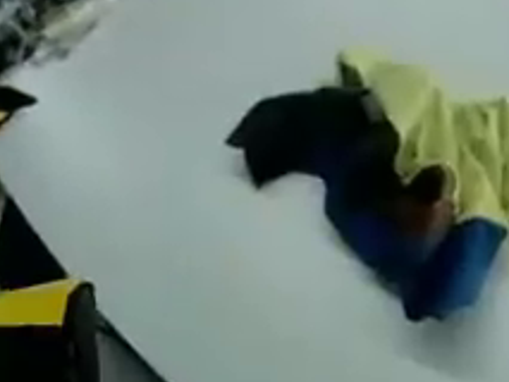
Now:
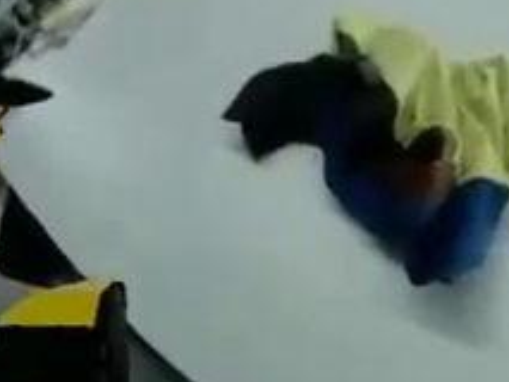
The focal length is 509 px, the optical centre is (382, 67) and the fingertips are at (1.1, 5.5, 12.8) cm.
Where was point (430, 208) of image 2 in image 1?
[429, 245]
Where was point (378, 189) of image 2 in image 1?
[378, 223]
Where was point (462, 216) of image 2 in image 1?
[458, 254]
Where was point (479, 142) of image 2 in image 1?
[477, 180]
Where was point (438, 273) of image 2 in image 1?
[432, 309]
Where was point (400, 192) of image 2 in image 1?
[400, 227]
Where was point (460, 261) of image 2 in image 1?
[453, 298]
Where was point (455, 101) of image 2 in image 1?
[456, 140]
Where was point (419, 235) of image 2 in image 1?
[417, 271]
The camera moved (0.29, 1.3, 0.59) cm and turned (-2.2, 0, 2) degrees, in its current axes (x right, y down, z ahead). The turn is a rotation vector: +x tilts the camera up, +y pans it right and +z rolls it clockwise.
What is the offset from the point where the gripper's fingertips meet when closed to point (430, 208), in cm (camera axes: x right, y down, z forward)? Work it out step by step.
In image 1: (429, 245)
Lens distortion: too large to triangulate
Depth by eye ≈ 27.7 cm
Right of the camera ≈ 2.7 cm
Down from the camera ≈ 8.0 cm
Offset = (right, down, depth) − fingertips = (2.7, 8.0, 27.7) − (1.1, 5.5, 12.8) = (1.6, 2.5, 14.9) cm
Between the fingers? no
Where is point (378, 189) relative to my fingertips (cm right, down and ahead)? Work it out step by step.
In image 1: (378, 223)
Lens distortion: too large to triangulate
Depth by eye ≈ 33.8 cm
Right of the camera ≈ -0.3 cm
Down from the camera ≈ 8.3 cm
Offset = (right, down, depth) − fingertips = (-0.3, 8.3, 33.8) − (1.1, 5.5, 12.8) = (-1.4, 2.8, 21.0) cm
Between the fingers? no
